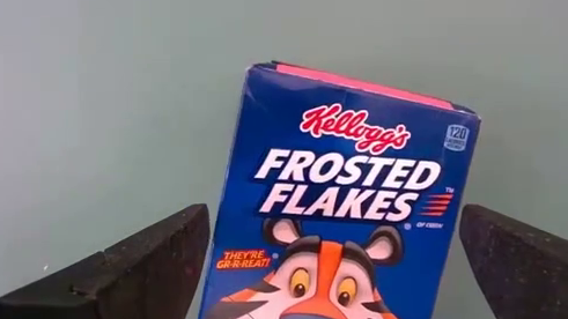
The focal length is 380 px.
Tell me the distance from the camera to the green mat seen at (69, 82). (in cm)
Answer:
14.7
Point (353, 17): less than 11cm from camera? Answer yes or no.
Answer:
no
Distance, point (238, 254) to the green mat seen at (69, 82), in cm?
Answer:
9.8
